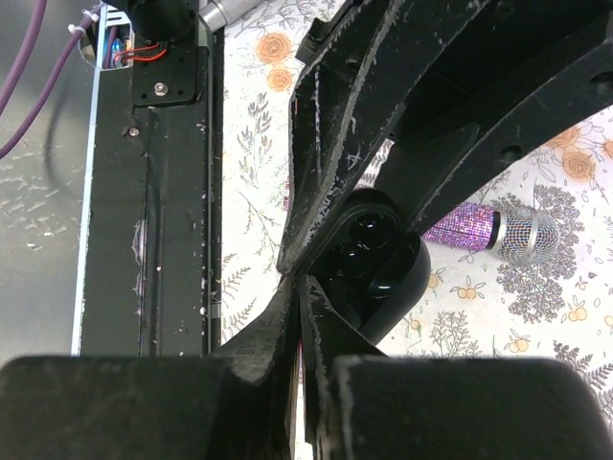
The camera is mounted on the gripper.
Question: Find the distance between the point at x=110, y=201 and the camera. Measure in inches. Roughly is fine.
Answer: That's 17 in.

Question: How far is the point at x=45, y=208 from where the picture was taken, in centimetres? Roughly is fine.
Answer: The depth is 42 cm.

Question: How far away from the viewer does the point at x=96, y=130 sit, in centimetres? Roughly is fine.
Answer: Roughly 44 cm from the viewpoint.

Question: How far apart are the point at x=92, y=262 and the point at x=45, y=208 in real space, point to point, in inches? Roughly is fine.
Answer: Estimated: 3 in.

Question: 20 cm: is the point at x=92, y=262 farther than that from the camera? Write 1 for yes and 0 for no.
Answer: 1

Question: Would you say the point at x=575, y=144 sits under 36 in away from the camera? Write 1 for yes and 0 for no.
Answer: 1

